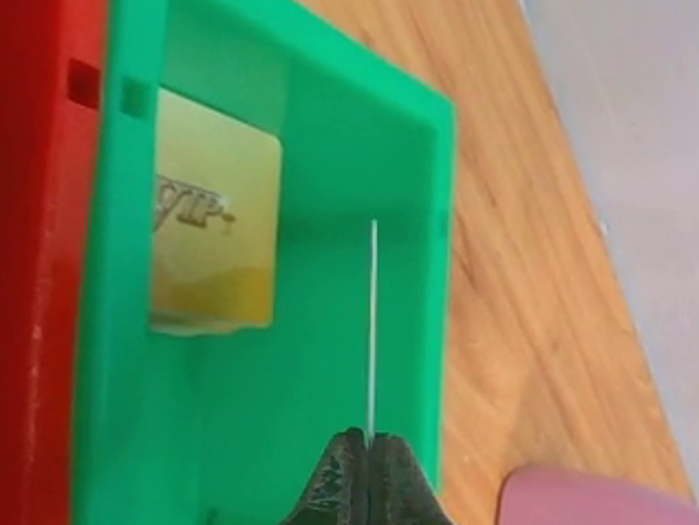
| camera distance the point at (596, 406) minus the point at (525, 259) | 81 mm. |
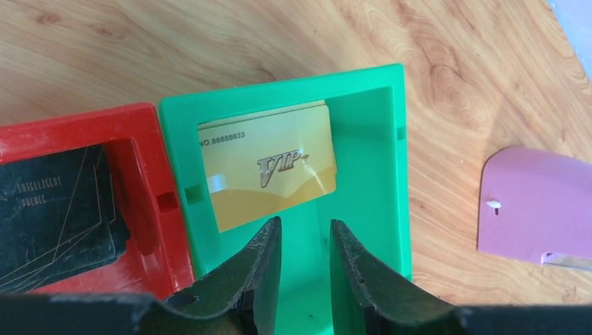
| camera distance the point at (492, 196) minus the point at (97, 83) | 193 mm. |
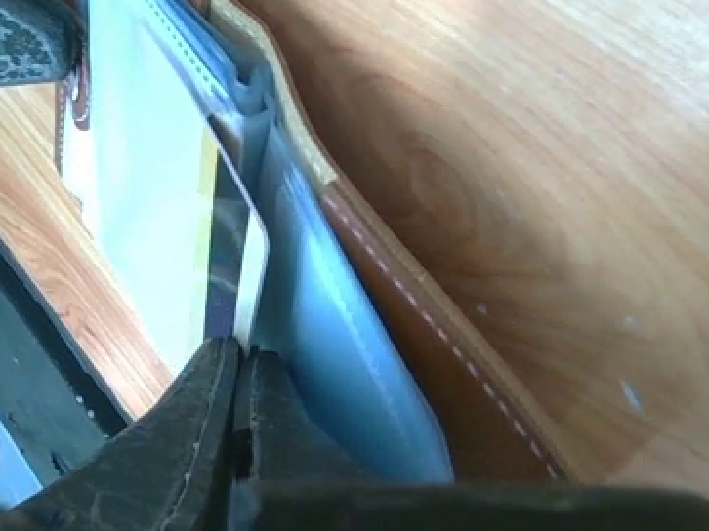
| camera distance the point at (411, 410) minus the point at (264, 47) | -21 mm. |
